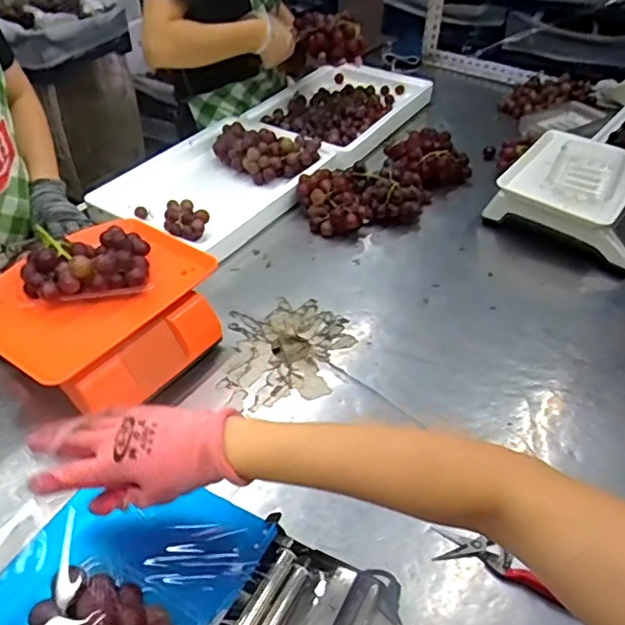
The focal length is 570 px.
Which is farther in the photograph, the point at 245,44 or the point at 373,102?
the point at 373,102

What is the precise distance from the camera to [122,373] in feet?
2.432

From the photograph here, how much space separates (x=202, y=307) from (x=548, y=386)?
514 mm

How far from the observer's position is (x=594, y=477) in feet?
2.403

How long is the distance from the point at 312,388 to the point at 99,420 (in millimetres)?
418

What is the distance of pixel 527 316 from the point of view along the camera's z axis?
3.164 ft

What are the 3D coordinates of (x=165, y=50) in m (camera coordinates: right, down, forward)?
(-0.305, -0.537, 1.236)

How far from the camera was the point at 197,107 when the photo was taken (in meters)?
1.425

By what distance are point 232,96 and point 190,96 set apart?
9.8 cm

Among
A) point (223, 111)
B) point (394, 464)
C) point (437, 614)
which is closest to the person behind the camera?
point (394, 464)

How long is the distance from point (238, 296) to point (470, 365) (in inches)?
15.77

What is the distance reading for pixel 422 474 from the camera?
35.6 cm

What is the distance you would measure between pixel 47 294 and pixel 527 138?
1093 mm

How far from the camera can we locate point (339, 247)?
1.103 meters

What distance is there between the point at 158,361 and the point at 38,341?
0.152 meters

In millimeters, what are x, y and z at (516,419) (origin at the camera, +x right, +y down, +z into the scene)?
(282, 149, 785)

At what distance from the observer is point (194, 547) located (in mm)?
441

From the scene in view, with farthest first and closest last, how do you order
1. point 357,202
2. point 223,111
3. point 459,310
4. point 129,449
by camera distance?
point 223,111
point 357,202
point 459,310
point 129,449

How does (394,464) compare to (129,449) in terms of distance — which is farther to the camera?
(129,449)

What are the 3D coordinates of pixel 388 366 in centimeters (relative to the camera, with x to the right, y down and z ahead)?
(11.5, 8.3, 86.9)

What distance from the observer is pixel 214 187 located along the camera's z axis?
120.6 centimetres

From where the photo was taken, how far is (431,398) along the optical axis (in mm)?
816

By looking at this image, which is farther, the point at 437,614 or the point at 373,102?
the point at 373,102
